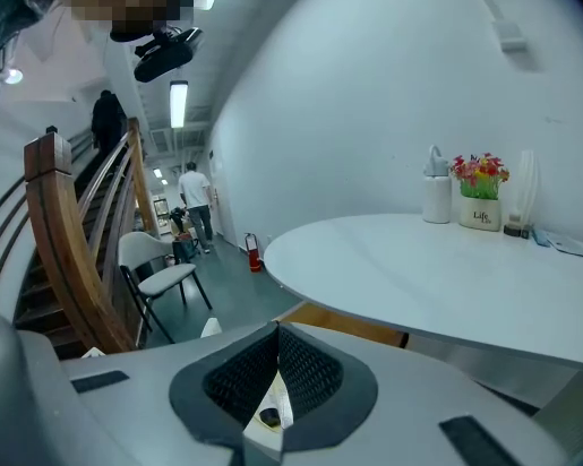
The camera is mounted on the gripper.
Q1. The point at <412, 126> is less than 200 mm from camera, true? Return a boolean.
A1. False

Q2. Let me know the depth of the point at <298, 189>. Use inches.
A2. Around 45.9 in.

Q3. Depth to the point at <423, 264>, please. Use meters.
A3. Around 0.244 m.

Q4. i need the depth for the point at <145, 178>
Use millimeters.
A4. Around 2020 mm.

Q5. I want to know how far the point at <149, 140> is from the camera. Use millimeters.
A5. Around 2718 mm.

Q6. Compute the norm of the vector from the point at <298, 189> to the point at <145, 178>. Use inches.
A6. Around 96.2 in.

